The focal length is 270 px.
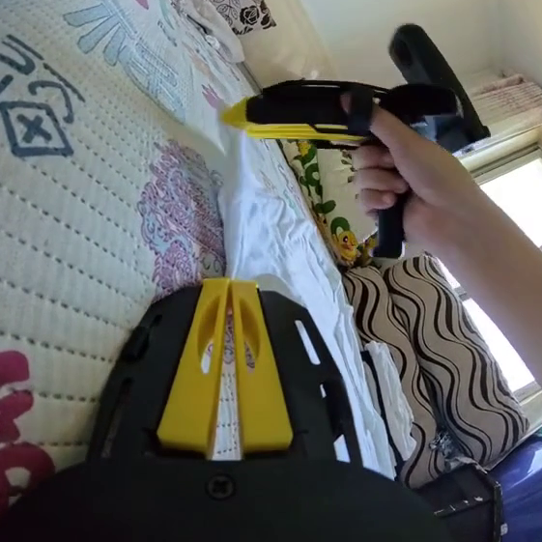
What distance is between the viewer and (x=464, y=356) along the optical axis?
970mm

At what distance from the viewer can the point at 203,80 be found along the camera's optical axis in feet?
1.151

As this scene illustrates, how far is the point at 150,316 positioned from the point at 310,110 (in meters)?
0.152

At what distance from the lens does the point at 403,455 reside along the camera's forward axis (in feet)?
2.075

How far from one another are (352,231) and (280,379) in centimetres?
113.0

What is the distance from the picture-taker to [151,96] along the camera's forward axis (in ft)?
0.558

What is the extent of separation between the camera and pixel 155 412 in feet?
0.202

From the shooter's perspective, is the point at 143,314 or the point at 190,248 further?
the point at 190,248

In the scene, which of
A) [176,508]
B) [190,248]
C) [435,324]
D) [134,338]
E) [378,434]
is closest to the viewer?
[176,508]

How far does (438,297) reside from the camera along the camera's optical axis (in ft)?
3.725

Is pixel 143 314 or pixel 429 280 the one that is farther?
pixel 429 280

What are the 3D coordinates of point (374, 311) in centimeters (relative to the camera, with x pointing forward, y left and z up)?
(116.7, -46.3, -17.6)

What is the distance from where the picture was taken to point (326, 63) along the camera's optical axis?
5.064 feet

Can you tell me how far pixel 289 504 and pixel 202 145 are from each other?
0.247 meters

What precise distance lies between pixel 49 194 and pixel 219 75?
0.689 metres

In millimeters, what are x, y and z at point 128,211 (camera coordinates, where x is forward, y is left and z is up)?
(102, 60, 26)

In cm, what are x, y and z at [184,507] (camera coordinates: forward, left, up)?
(3.9, 1.5, -4.6)

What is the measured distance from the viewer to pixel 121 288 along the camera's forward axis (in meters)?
0.085

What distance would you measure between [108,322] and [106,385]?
21 millimetres

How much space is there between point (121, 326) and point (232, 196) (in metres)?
0.156

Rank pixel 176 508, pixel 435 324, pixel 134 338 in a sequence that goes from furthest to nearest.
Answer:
1. pixel 435 324
2. pixel 134 338
3. pixel 176 508

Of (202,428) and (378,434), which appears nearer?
(202,428)

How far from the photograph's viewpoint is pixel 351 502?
43 millimetres
